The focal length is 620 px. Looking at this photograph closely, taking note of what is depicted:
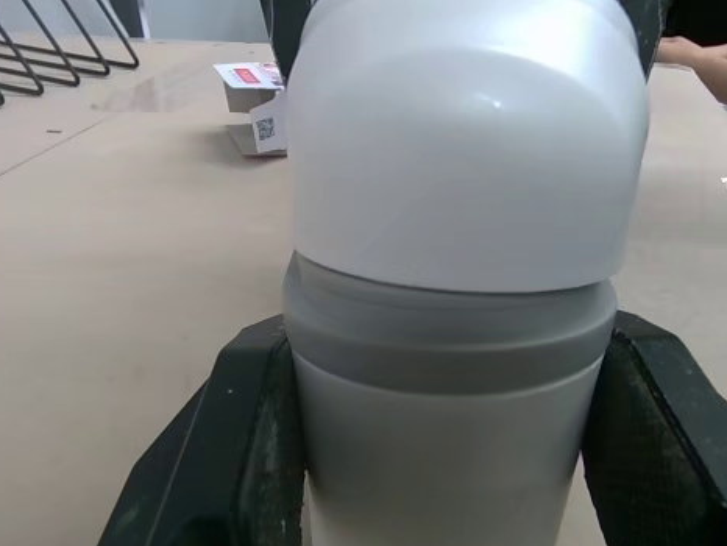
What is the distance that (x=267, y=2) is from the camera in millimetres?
86

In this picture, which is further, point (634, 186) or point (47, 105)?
point (47, 105)

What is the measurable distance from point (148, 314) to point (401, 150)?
0.16m

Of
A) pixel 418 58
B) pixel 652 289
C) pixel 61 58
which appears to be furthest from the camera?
pixel 61 58

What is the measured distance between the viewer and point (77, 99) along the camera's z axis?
42.4 centimetres

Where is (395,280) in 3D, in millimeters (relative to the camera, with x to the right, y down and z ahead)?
(3, 1, 65)

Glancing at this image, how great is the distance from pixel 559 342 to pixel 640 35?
1.64 inches

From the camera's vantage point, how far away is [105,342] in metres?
0.19

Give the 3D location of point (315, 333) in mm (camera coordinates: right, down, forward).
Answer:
(-5, 7, 72)

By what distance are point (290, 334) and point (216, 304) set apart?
136 millimetres

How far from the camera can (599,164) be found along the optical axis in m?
0.06

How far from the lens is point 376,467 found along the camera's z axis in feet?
0.25

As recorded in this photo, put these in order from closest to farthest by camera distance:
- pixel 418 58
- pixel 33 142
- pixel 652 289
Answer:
pixel 418 58 < pixel 652 289 < pixel 33 142

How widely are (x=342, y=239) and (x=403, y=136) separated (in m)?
0.01

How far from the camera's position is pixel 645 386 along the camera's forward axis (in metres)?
0.07

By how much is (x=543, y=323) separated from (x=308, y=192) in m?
0.03

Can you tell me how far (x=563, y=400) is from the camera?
7.2 centimetres

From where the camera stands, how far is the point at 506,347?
66 millimetres

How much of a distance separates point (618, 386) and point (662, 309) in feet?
0.49

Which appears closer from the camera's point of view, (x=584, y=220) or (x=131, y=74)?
(x=584, y=220)

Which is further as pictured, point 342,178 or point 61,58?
point 61,58

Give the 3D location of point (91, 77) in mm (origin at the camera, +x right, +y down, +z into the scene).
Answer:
(-201, -145, 471)

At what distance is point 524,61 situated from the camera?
2.47 inches
